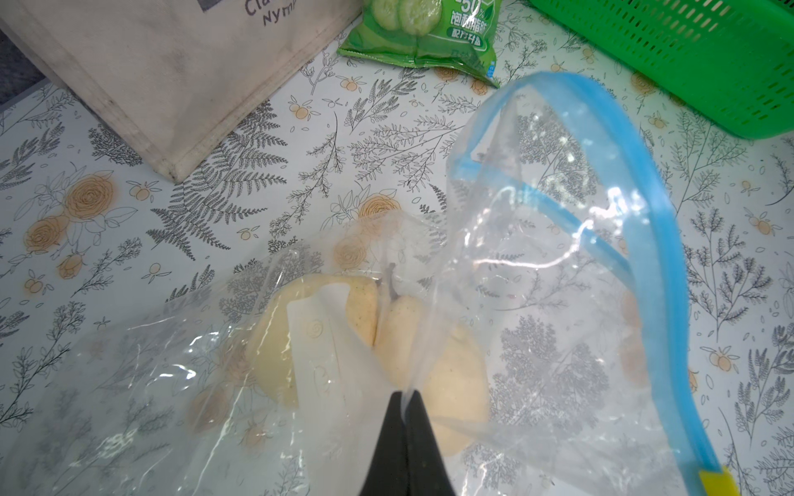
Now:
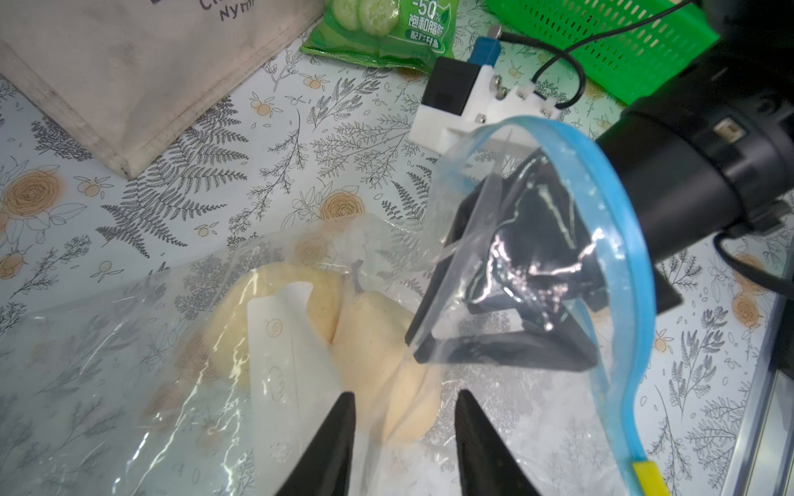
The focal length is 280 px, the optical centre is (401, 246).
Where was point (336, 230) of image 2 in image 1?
[374, 234]
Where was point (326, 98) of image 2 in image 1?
[363, 100]
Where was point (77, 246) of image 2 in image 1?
[130, 248]
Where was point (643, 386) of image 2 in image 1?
[705, 408]
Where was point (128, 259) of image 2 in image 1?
[176, 262]
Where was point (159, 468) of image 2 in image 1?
[209, 467]
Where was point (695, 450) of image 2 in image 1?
[766, 481]
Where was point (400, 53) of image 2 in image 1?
[440, 53]
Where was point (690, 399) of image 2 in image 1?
[760, 425]
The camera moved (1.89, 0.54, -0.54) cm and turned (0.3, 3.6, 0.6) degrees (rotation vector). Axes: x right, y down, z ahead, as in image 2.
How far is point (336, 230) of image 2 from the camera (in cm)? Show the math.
In image 1: (374, 234)
Lens distortion: small
With the camera's turn undone = (374, 234) rotated by (-0.3, -3.6, -0.6) degrees = (356, 236)
Disparity in x = 356 − 336 = 20 px
Pixels from centre = 356 − 401 = -45 px
Depth = (focal length × move right − pixels from centre × move ahead) / disparity = (280 × 1.89 − (-45) × (-0.54)) / 20 = (529.2 − 24.3) / 20 = 504.9 / 20 = 25.2 cm
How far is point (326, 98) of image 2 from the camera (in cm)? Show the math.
In image 1: (363, 100)
Lens distortion: small, but non-square pixels can throw off triangulation
Estimated depth ≈ 28.6 cm
